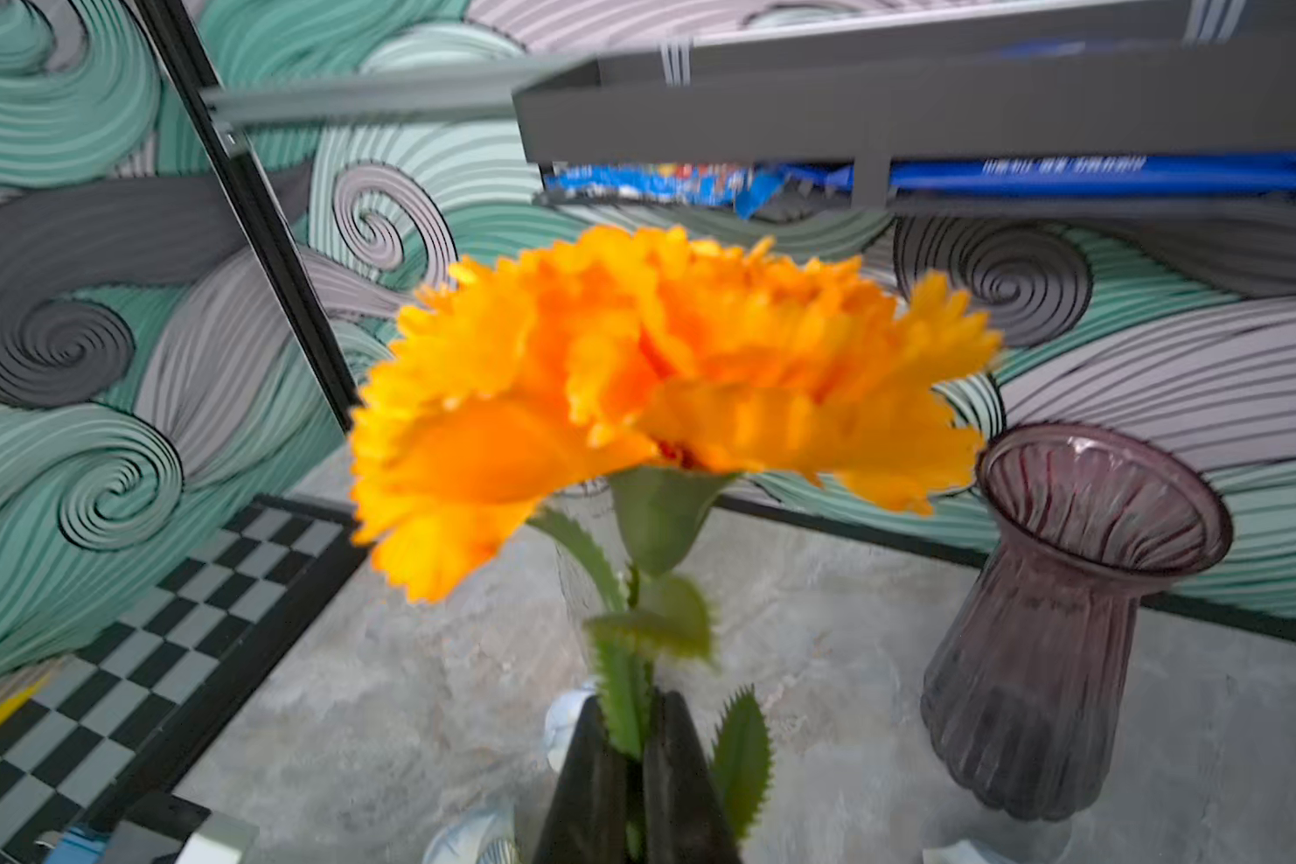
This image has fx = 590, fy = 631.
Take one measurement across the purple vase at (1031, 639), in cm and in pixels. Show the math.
True size: about 22.4 cm
Edges: (957, 781), (1137, 440)
Size in pixels = sqrt((1137 - 957)^2 + (781 - 440)^2) = 386 px
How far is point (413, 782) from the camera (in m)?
0.423
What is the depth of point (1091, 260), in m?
0.398
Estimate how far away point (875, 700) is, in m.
0.424
